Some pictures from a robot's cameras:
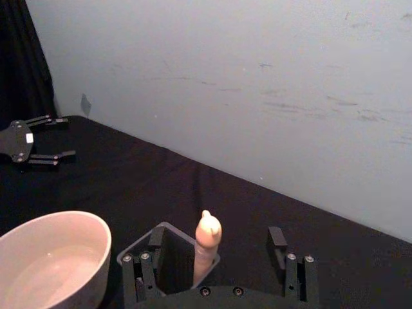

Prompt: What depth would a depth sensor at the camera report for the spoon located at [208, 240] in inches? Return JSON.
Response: {"estimate_in": 6.4}

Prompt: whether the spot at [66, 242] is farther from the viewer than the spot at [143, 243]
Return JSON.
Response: {"estimate": true}

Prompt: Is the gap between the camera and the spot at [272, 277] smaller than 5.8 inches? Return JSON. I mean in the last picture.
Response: {"estimate": false}

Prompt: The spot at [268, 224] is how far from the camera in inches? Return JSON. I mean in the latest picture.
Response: {"estimate_in": 15.2}

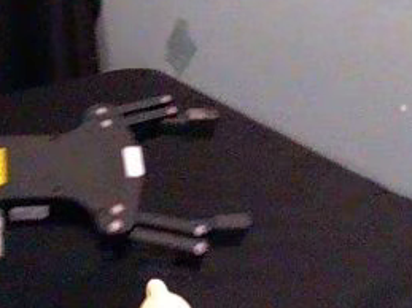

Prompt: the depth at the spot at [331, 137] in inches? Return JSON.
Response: {"estimate_in": 24.0}

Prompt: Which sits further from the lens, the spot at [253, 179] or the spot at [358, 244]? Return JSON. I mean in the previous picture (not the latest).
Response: {"estimate": "spot at [253, 179]"}

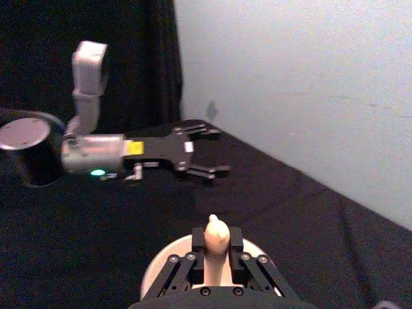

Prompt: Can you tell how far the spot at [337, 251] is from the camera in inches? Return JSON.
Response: {"estimate_in": 13.9}

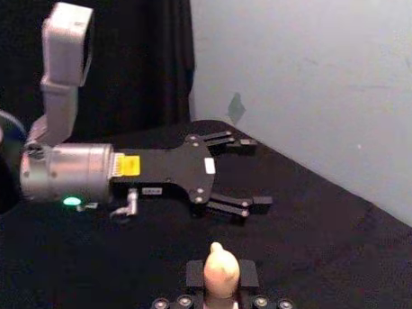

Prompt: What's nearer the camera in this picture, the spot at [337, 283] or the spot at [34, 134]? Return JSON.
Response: {"estimate": "spot at [34, 134]"}

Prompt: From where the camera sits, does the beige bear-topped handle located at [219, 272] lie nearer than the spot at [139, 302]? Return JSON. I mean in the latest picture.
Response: {"estimate": true}

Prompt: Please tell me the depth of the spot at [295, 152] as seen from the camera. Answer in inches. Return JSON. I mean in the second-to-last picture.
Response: {"estimate_in": 22.2}

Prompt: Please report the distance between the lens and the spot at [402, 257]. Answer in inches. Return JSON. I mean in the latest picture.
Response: {"estimate_in": 16.0}

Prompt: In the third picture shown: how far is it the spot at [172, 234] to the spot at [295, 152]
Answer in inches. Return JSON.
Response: {"estimate_in": 13.0}

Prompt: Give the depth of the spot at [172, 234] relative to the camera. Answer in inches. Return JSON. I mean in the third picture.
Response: {"estimate_in": 15.3}

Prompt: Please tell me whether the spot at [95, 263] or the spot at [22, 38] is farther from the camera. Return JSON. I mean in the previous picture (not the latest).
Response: {"estimate": "spot at [22, 38]"}

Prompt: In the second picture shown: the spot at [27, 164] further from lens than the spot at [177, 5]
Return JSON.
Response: {"estimate": false}

